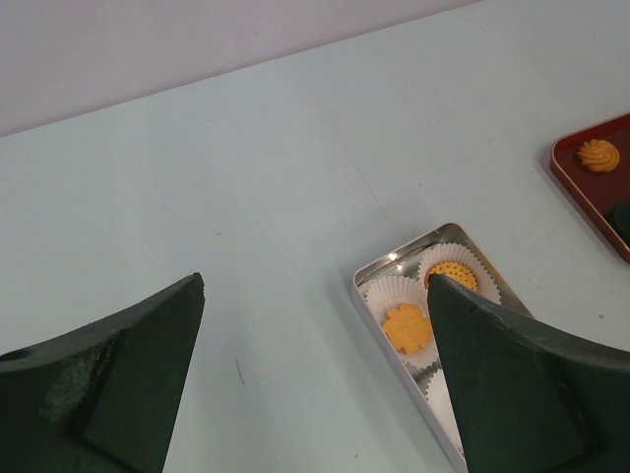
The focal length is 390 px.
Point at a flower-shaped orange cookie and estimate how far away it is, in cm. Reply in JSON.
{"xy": [408, 329], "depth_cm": 34.2}
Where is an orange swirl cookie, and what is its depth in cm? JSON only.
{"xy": [600, 157], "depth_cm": 41.1}
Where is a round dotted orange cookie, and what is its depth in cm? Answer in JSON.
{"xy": [449, 266], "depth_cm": 36.4}
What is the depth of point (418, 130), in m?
0.458
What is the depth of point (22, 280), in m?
0.402
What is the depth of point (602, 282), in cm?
36.7
